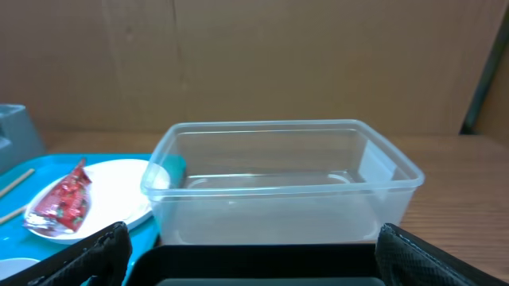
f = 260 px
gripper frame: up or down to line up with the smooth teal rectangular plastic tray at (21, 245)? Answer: Down
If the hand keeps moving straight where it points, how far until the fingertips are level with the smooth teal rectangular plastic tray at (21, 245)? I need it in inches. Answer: 6.5in
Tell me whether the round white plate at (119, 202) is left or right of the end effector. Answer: Left
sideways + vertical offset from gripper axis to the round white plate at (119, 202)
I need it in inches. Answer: 8.0in left, then 6.9in down
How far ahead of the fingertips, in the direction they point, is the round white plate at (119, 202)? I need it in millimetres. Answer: 242mm
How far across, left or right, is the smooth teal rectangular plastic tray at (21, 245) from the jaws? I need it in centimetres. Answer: 29.1cm left
